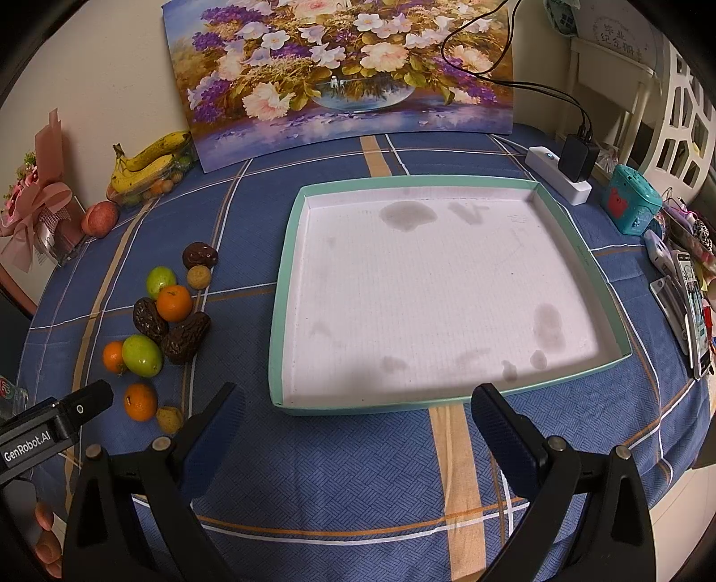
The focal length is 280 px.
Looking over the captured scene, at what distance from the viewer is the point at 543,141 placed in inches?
15.42

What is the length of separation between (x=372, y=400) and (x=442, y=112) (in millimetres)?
463

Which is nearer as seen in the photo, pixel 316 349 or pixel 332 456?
pixel 332 456

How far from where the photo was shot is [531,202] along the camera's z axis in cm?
27.7

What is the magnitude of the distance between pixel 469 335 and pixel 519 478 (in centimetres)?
15.0

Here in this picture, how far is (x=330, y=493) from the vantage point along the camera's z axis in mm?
154

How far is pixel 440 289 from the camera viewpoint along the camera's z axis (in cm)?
22.7

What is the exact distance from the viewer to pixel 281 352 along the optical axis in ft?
0.624

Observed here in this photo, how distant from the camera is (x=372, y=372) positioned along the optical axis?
19.6 centimetres

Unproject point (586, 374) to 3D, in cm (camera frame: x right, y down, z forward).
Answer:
(18.0, 5.3, 15.5)

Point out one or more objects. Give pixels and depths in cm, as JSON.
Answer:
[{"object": "power strip", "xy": [560, 179], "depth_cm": 28.5}, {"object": "teal-rimmed white tray", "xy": [287, 287], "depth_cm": 21.8}]

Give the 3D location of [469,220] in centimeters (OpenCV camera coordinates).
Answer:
(12.1, -9.3, 26.7)

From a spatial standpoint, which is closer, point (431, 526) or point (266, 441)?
point (431, 526)

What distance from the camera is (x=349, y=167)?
0.339 m

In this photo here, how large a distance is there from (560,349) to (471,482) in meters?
0.131

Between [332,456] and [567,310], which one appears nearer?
[332,456]

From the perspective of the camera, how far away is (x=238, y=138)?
377mm

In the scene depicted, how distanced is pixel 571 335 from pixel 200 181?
57.3 cm
